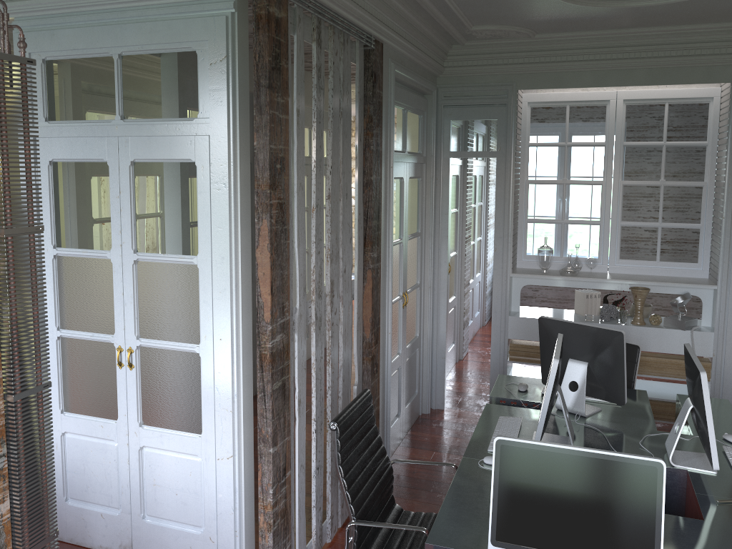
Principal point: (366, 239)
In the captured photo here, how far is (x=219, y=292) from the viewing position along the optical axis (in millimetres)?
2949

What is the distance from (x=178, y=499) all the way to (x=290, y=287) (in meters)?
1.29

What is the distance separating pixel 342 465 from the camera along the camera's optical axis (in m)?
2.54

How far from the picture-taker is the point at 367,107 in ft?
12.1

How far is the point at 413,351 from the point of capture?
4.98 m

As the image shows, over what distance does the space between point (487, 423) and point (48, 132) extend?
105 inches

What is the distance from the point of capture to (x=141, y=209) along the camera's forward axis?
121 inches

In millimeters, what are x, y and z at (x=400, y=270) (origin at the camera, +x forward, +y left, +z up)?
(4585, -251, -228)

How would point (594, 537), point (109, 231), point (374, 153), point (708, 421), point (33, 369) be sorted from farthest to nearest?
1. point (374, 153)
2. point (109, 231)
3. point (708, 421)
4. point (594, 537)
5. point (33, 369)

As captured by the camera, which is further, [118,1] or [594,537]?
[118,1]

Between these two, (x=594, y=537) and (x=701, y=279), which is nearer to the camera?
(x=594, y=537)

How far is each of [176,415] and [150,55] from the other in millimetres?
1746

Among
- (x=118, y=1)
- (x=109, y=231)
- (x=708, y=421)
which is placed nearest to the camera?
(x=708, y=421)

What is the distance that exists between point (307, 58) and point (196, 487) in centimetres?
367

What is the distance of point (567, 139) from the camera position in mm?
5187

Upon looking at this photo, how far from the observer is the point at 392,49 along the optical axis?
13.0 feet

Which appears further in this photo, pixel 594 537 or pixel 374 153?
pixel 374 153

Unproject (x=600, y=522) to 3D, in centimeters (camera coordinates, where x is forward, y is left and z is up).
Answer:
(183, -68, -82)

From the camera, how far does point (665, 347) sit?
4781 millimetres

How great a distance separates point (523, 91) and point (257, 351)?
3621mm

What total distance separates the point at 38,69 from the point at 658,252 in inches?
176

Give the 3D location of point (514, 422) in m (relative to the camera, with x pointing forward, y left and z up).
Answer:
(3.25, -0.76, -0.94)

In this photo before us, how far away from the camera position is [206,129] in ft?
9.46
